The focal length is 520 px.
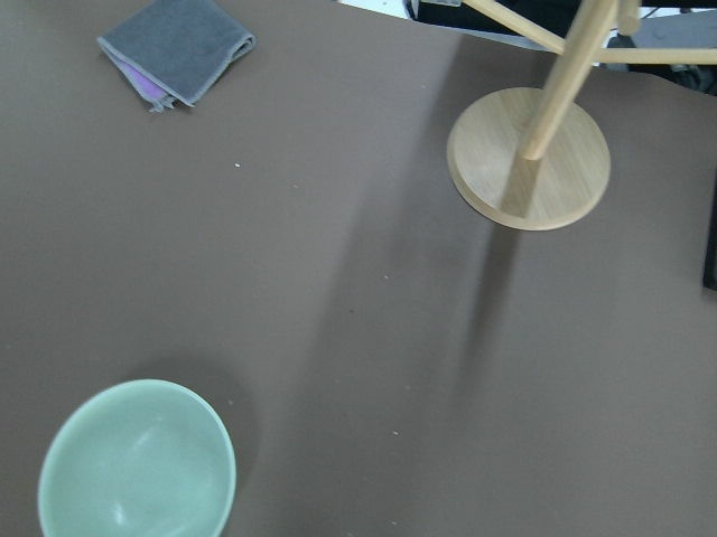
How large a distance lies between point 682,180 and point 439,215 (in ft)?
0.75

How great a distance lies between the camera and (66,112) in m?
0.53

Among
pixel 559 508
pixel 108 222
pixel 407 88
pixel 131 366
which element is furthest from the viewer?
pixel 407 88

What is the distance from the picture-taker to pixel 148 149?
1.670ft

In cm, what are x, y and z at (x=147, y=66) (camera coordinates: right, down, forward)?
(-21.6, -20.4, 52.5)

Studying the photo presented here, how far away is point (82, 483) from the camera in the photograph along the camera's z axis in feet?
1.23

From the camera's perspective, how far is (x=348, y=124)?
1.678 ft

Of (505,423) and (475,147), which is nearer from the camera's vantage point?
(505,423)

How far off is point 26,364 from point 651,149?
59.5 cm

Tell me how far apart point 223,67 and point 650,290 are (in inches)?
17.93

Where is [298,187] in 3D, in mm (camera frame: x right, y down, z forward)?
(-58, -75, 489)

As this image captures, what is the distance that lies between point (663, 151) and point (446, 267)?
0.790 feet

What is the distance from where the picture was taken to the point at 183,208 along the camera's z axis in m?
0.48

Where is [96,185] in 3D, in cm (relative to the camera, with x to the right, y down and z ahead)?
(-25.2, -7.8, 49.7)

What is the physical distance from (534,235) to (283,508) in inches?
12.21

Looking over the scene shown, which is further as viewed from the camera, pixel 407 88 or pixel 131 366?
pixel 407 88

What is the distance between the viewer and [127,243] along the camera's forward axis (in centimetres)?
47.5

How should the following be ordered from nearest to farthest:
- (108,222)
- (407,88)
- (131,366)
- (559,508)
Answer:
(559,508)
(131,366)
(108,222)
(407,88)

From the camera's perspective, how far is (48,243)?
477 mm

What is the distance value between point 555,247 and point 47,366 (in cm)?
44.9

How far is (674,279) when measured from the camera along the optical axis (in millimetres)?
446

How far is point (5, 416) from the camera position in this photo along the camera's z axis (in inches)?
16.68

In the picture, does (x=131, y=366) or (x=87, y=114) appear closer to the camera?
(x=131, y=366)
